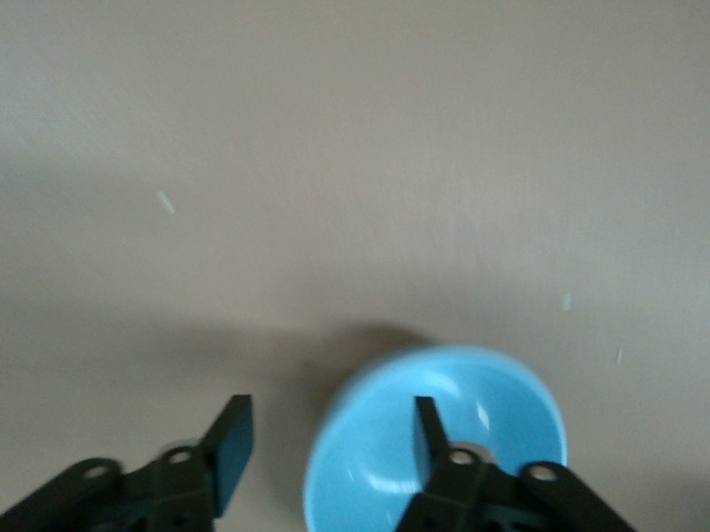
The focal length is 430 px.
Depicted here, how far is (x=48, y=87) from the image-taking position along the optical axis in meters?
0.19

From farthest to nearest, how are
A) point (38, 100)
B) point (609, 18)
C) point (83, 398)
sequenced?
point (609, 18) > point (83, 398) > point (38, 100)

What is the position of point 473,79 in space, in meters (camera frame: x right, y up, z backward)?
(0.062, 0.104, -0.232)

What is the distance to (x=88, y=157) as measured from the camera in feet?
0.66

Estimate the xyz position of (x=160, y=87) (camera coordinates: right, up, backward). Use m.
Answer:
(-0.094, 0.087, -0.202)

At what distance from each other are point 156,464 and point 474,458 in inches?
3.27

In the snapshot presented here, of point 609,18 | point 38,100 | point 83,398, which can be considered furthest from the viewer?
point 609,18

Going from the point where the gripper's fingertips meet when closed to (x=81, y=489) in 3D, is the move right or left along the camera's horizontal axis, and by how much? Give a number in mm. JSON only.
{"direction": "left", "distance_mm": 54}

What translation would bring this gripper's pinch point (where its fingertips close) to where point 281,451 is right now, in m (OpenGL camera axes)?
(-0.033, -0.040, -0.078)

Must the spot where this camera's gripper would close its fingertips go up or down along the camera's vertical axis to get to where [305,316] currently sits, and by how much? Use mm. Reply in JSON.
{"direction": "up", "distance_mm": 38}

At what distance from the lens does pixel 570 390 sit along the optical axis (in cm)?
27.5

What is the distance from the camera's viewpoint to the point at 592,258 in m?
0.26

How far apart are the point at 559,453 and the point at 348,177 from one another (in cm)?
18.3

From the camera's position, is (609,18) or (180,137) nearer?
(180,137)

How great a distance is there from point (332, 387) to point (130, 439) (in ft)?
0.36

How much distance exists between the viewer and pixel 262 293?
227mm

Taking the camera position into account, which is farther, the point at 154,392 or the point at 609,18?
the point at 609,18

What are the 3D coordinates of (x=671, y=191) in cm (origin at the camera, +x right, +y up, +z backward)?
(19.8, 5.0, -26.9)

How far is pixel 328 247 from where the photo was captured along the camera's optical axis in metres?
0.23

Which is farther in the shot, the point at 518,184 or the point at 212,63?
the point at 518,184

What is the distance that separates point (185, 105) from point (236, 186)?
0.04 meters

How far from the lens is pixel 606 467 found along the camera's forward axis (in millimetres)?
290

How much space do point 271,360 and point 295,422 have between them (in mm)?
40

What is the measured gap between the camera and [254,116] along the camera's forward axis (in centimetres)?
21.3

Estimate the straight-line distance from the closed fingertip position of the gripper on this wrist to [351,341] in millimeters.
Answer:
80

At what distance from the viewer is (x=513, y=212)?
249 mm

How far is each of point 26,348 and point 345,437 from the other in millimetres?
166
